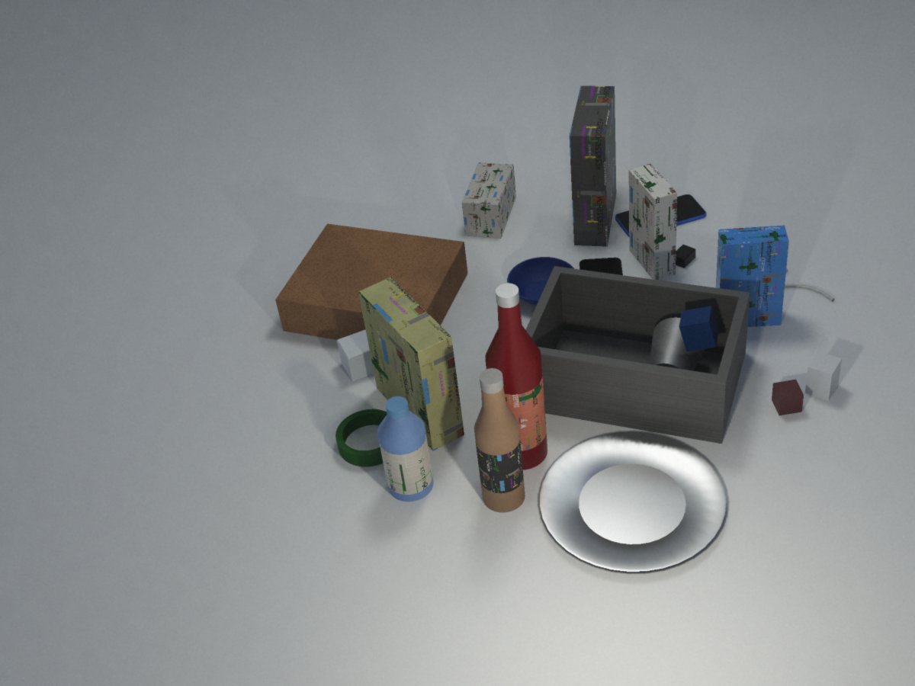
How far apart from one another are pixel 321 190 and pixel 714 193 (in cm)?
72.9

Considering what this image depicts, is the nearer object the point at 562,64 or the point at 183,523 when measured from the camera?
the point at 183,523

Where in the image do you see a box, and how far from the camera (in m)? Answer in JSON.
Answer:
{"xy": [361, 266], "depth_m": 2.091}

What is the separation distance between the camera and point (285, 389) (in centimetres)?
198.4

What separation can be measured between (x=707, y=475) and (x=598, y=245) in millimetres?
565

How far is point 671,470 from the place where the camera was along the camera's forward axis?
1.772 metres

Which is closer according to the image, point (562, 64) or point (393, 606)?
point (393, 606)

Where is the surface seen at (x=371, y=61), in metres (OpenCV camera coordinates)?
(-0.187, -0.614, 2.754)

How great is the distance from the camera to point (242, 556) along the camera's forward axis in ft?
5.703

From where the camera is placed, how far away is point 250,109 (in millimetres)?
2649

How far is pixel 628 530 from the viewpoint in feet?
5.585

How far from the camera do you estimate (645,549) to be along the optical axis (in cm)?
166.8

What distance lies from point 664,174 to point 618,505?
81.0cm

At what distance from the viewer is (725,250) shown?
1891 millimetres

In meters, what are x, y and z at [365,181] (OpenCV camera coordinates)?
(-0.175, -0.308, 2.404)

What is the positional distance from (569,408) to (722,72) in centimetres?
103.5

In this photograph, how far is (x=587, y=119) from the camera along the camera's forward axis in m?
2.075

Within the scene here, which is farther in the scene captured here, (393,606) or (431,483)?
(431,483)
